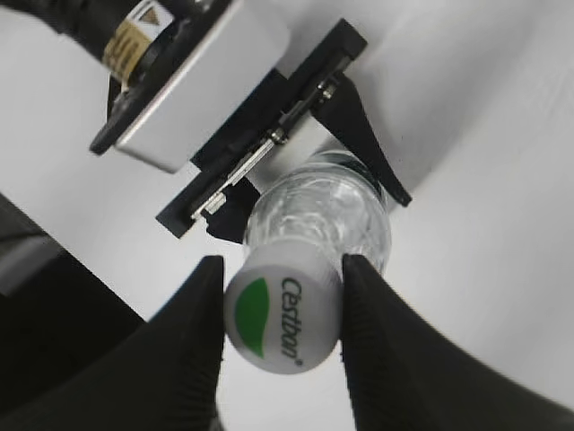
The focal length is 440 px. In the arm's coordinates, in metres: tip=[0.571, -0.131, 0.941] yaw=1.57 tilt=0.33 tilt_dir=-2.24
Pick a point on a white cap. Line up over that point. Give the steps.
White cap: pixel (282, 322)
Where the gripper would land: (284, 291)
Error right in the picture ≈ 0.004 m
Error up in the picture ≈ -0.001 m
Picture right, in the arm's axes = (cos(yaw), sin(yaw)) = (cos(1.57), sin(1.57)) = (0.001, 1.000)
Picture up, in the arm's axes = (-sin(yaw), cos(yaw)) = (-1.000, 0.001)
Move = error right · picture right + error up · picture up = 0.004 · (0.001, 1.000) + (-0.001) · (-1.000, 0.001) = (0.001, 0.004) m
New position = tip + move = (0.571, -0.131) + (0.001, 0.004) = (0.572, -0.127) m
Distance to move = √(0.001² + 0.004²) = 0.004 m
Lined up before the move (within 0.02 m)? 0.004 < 0.02, so yes
